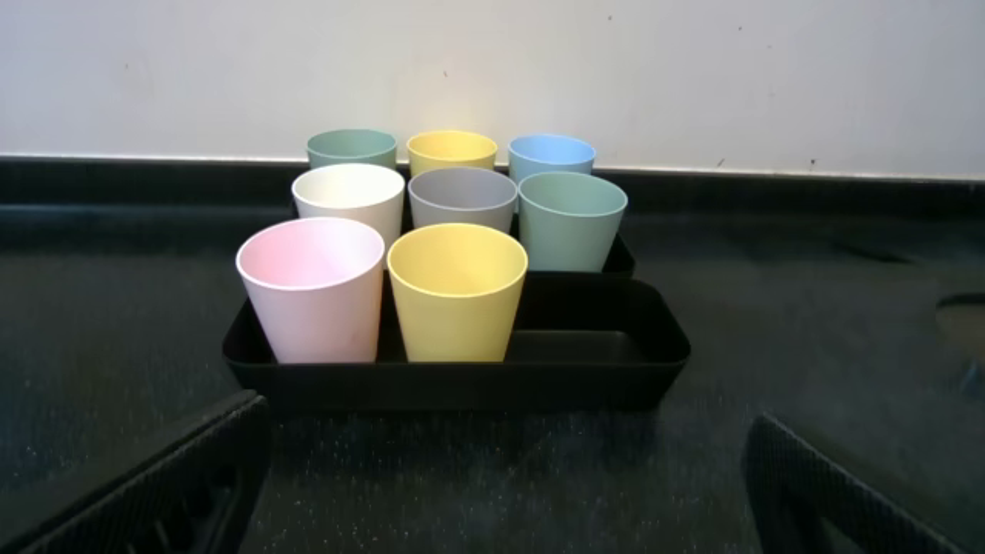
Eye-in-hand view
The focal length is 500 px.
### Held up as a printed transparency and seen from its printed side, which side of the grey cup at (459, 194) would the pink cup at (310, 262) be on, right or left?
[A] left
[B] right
A

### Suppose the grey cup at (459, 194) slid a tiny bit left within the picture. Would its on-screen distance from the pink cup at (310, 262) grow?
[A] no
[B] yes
A

